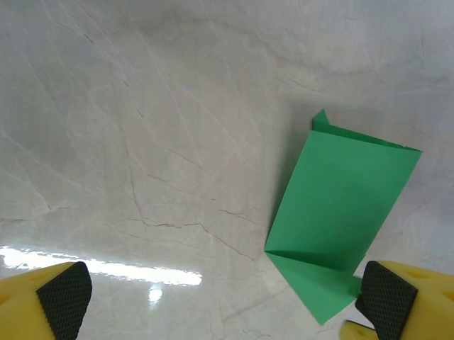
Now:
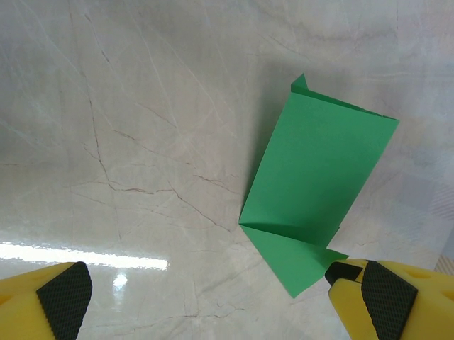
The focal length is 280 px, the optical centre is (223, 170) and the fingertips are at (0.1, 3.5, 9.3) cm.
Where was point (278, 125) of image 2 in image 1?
[300, 160]
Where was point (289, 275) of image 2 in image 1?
[314, 303]
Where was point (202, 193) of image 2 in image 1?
[227, 225]
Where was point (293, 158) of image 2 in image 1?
[314, 191]
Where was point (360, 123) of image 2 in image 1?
[381, 157]
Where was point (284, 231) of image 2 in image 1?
[310, 258]
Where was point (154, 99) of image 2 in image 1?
[182, 145]
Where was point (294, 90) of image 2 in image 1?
[314, 127]
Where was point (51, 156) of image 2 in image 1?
[95, 199]
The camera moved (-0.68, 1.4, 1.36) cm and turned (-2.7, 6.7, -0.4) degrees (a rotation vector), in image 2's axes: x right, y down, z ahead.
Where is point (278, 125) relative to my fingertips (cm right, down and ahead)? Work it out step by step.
Match in image 1: (300, 160)
Lens distortion: small
Corrected for the turn = (300, 160) rotated by (2.7, -6.7, 0.4) degrees = (266, 148)
Disparity in y = 148 - 125 = 23 px
Pixels from centre = 148 - 170 = -22 px
Depth = (focal length * move down - pixels from centre * move ahead) / disparity = (280 * 1.4 - (-22) * 1.36) / 23 = (392 - (-29.92)) / 23 = 421.92 / 23 = 18.3 cm
Right of the camera = (x - centre x) * depth / focal length = (278 - 223) * 18.3 / 280 = 3.6 cm
Down from the camera = (y - centre y) * depth / focal length = (125 - 170) * 18.3 / 280 = -2.9 cm
Offset = (right, down, depth) - fingertips = (3.6, -2.9, 18.3) - (0.1, 3.5, 9.3) = (3.5, -6.4, 9.0) cm
Between the fingers? no
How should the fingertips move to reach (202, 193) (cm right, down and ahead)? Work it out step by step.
Match in image 1: (227, 225)
Lens distortion: small
Corrected for the turn = (227, 225) rotated by (2.7, -6.7, 0.4) degrees = (194, 212)
Disparity in y = 212 - 193 = 19 px
Pixels from centre = 212 - 170 = 42 px
Depth = (focal length * move down - pixels from centre * move ahead) / disparity = (280 * 1.4 - 42 * 1.36) / 19 = (392 - 57.12) / 19 = 334.88 / 19 = 17.6 cm
Right of the camera = (x - centre x) * depth / focal length = (202 - 223) * 17.6 / 280 = -1.3 cm
Down from the camera = (y - centre y) * depth / focal length = (193 - 170) * 17.6 / 280 = 1.4 cm
Offset = (right, down, depth) - fingertips = (-1.3, 1.4, 17.6) - (0.1, 3.5, 9.3) = (-1.4, -2.1, 8.3) cm
Between the fingers? no
